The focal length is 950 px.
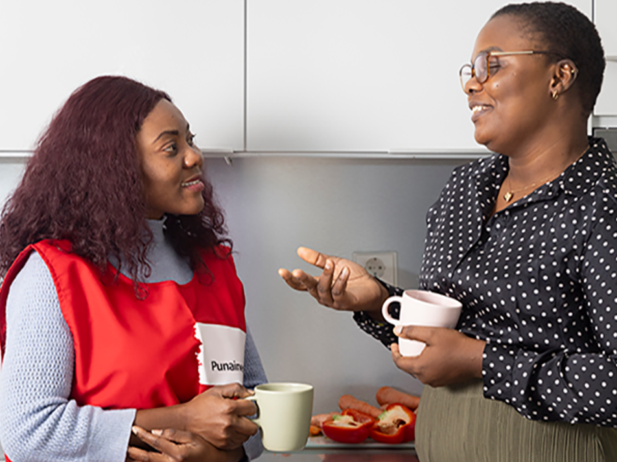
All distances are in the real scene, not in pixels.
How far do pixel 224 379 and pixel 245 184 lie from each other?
77 centimetres

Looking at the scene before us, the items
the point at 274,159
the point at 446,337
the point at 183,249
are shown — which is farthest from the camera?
the point at 274,159

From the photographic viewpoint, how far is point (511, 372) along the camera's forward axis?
1229mm

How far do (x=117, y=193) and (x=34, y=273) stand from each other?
167 millimetres

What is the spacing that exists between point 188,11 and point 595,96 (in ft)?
2.53

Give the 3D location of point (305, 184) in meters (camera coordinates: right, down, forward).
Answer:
(-0.01, -0.11, 2.15)

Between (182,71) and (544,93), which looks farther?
(182,71)

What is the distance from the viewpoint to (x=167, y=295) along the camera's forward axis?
4.68ft

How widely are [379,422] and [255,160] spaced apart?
65cm

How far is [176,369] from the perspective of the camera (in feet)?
4.60

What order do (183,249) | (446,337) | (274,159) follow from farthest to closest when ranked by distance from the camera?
(274,159)
(183,249)
(446,337)

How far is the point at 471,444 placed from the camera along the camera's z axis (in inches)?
51.6

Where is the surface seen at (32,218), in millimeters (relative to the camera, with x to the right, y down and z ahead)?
(-420, -19, 1439)

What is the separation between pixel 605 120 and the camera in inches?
71.3

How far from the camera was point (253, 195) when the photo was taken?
215 cm

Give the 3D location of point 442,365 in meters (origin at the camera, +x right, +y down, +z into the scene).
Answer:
(0.18, 0.18, 1.26)

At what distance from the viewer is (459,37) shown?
1788mm

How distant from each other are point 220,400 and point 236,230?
2.78 feet

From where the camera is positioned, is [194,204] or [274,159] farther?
[274,159]

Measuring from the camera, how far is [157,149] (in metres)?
1.44

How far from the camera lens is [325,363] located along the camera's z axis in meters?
2.16

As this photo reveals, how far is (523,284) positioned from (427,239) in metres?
0.30
